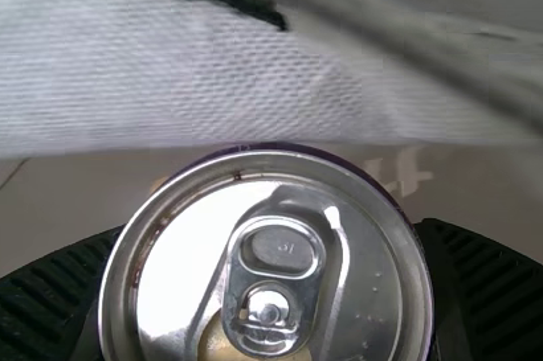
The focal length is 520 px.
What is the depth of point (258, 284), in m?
0.082
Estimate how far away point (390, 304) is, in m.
0.085
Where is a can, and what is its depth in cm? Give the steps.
Location: (264, 302)
Opposite edges: (99, 311), (432, 311)
Size in the image = 432 - 99 = 333 px
Actual size ~ 5.3 cm
Depth = focal length * actual size / size in the image = 520 * 5.3 / 333 = 8.3 cm
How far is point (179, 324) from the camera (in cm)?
8.4
